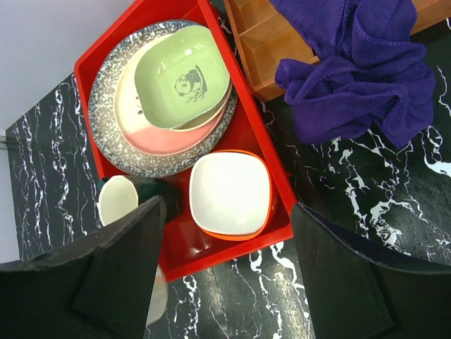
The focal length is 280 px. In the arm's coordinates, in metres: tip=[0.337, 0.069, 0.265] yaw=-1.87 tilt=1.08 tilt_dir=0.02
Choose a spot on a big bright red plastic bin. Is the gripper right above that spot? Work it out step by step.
Big bright red plastic bin: pixel (190, 251)
Where the gripper would land: (321, 206)
Gap right in the picture ≈ -0.212 m
Gap up in the picture ≈ -0.072 m
Picture right, in the arm's axes = (cos(yaw), sin(yaw)) = (cos(-1.87), sin(-1.87)) = (-0.295, -0.956)
Picture up, in the arm's axes = (-sin(yaw), cos(yaw)) = (0.956, -0.295)
Move = gap right * picture right + gap up * picture up = -0.212 * (-0.295, -0.956) + (-0.072) * (0.956, -0.295) = (-0.006, 0.224) m
Target = tip + move = (0.337, 0.069) + (-0.006, 0.224) = (0.331, 0.293) m
Distance to move = sqrt((-0.006)^2 + 0.224^2) = 0.224 m
Lined up (within 0.02 m)? 0.224 >= 0.02, so no
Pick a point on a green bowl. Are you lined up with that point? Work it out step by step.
Green bowl: pixel (182, 77)
Where the gripper would land: (321, 206)
Gap right in the picture ≈ -0.195 m
Gap up in the picture ≈ 0.205 m
Picture right, in the arm's axes = (cos(yaw), sin(yaw)) = (cos(-1.87), sin(-1.87)) = (-0.295, -0.956)
Picture up, in the arm's axes = (-sin(yaw), cos(yaw)) = (0.956, -0.295)
Move = gap right * picture right + gap up * picture up = -0.195 * (-0.295, -0.956) + 0.205 * (0.956, -0.295) = (0.254, 0.126) m
Target = tip + move = (0.337, 0.069) + (0.254, 0.126) = (0.591, 0.195) m
Distance to move = sqrt(0.254^2 + 0.126^2) = 0.284 m
Lined up (within 0.02 m)? 0.284 >= 0.02, so no
